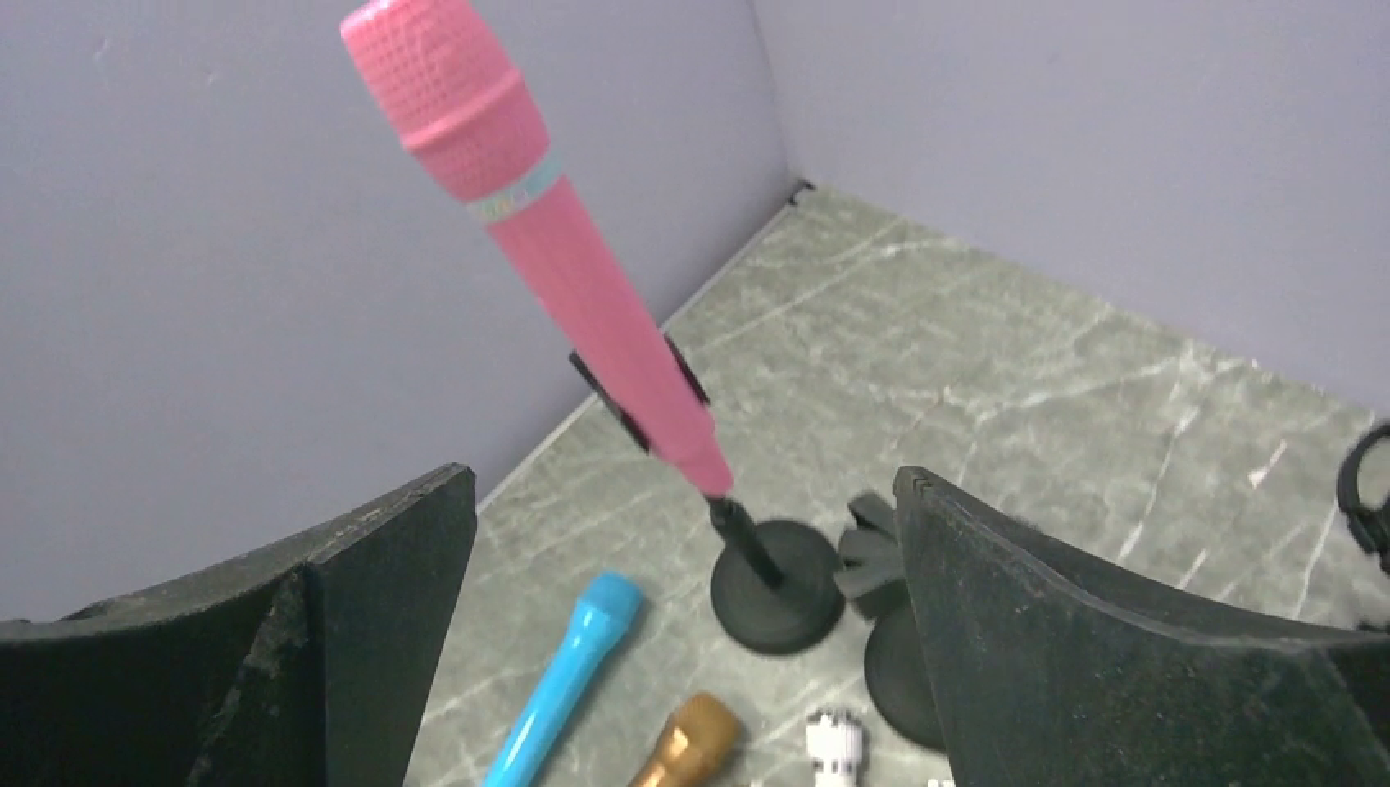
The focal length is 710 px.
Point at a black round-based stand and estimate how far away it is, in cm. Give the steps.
Pixel: (779, 618)
Edge pixels: (768, 520), (785, 655)
Size in the image = √((785 − 768)² + (655 − 520)²) = 136 px
True size ≈ 10.7 cm
Distance from the camera = focal length × true size ÷ size in the image = 710 × 10.7 ÷ 136 = 55.9 cm
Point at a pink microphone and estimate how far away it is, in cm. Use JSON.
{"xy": [441, 77], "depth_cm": 20.9}
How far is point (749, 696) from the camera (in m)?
0.536
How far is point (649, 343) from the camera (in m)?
0.285
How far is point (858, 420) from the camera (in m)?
0.637
